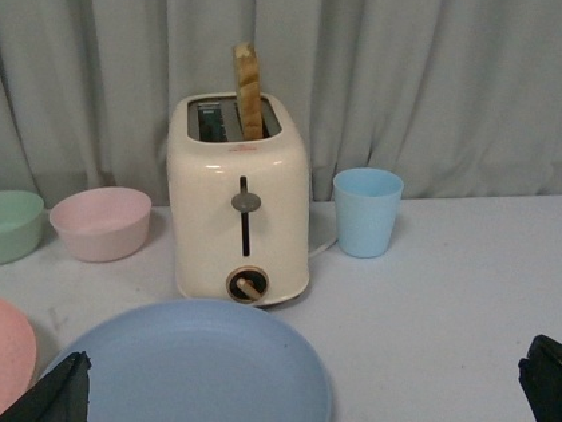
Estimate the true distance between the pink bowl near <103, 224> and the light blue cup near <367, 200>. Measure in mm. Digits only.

330

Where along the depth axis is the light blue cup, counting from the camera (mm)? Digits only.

561

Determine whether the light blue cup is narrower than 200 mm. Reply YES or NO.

YES.

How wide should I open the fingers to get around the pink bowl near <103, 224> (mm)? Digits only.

115

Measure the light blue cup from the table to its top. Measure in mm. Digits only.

83

